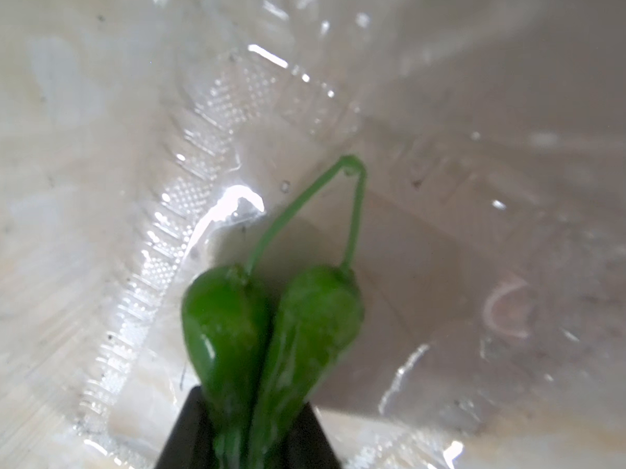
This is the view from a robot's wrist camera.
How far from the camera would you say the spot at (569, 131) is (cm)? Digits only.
7.7
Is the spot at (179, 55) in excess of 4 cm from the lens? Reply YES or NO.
YES
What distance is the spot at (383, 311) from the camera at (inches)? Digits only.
3.7
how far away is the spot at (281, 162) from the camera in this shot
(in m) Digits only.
0.080
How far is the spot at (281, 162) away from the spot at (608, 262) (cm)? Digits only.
7.0
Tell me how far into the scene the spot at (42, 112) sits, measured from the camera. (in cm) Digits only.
7.6
